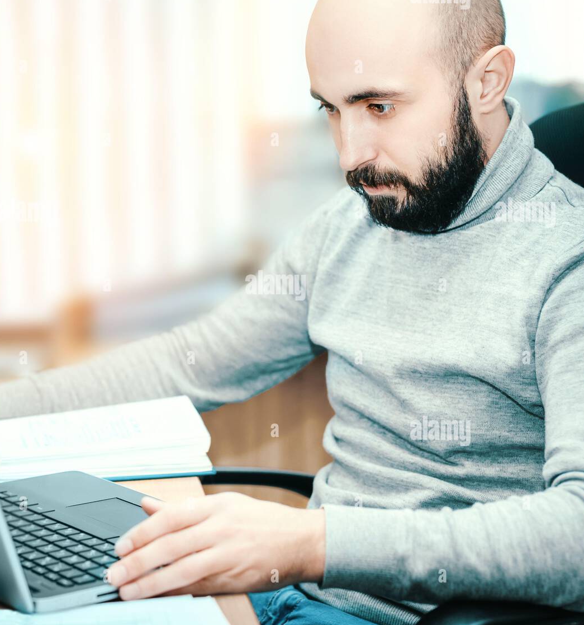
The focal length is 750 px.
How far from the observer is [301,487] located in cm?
106

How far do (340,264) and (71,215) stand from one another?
0.91 meters

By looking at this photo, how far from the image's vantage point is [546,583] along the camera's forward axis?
64cm

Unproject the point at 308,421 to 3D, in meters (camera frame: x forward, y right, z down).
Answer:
(1.92, 0.04, 0.28)

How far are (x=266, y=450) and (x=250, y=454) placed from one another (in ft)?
0.14

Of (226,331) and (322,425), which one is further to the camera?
(322,425)

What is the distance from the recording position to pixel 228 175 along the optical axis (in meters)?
1.83

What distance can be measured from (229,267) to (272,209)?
0.59 feet

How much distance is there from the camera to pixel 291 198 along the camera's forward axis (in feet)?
6.08

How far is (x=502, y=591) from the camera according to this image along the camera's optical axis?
64cm

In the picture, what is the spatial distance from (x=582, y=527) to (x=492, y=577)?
0.29ft

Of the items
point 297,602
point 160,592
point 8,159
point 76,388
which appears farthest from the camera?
point 8,159

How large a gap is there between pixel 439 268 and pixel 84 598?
0.61 m

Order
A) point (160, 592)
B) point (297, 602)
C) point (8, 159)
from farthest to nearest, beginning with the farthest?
point (8, 159)
point (297, 602)
point (160, 592)

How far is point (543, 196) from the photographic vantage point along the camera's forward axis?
929 mm

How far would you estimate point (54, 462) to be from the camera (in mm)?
887

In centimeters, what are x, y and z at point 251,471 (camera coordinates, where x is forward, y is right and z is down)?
(104, -6, 22)

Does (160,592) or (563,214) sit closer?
(160,592)

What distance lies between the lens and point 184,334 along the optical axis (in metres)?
1.19

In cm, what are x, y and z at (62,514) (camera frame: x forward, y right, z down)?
(72, -22, 19)

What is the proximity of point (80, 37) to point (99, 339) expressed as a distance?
713 mm

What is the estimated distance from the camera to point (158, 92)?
70.5 inches
